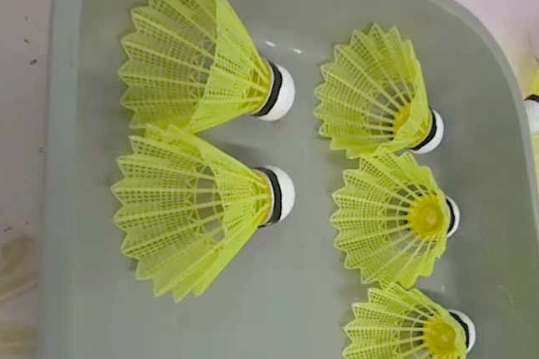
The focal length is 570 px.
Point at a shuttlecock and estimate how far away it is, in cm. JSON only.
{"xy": [196, 76], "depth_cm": 22.1}
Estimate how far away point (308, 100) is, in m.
0.305
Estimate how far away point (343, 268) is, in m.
0.302
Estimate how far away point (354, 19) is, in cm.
28.8
